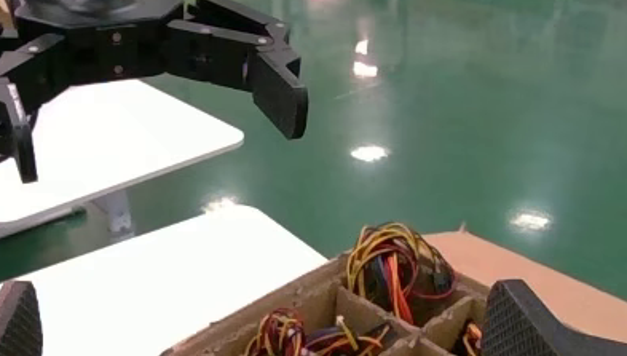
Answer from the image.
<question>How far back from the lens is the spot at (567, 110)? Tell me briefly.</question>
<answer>About 10.7 ft.</answer>
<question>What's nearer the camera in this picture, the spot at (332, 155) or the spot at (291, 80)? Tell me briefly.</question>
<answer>The spot at (291, 80), it seems.</answer>
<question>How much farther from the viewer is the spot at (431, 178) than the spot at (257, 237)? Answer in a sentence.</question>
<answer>Depth difference is 5.0 ft.</answer>
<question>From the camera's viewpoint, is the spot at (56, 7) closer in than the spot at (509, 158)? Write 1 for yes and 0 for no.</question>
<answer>1</answer>
